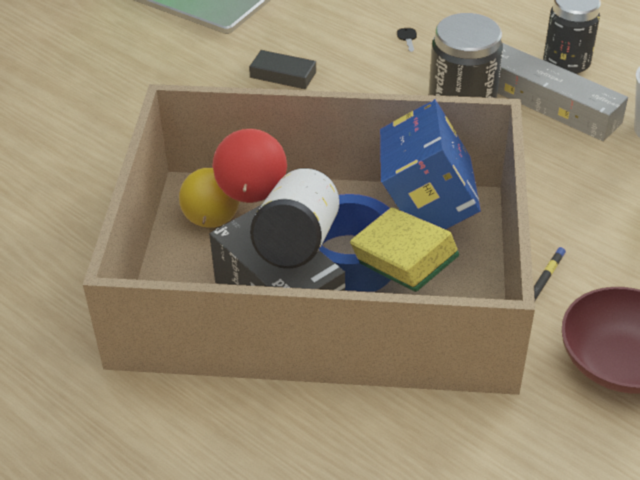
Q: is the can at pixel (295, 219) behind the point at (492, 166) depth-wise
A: no
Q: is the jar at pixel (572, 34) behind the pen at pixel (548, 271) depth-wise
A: yes
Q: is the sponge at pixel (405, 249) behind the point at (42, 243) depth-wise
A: no
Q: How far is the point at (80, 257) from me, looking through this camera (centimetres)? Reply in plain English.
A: The estimated depth of the point at (80, 257) from the camera is 117.4 centimeters.
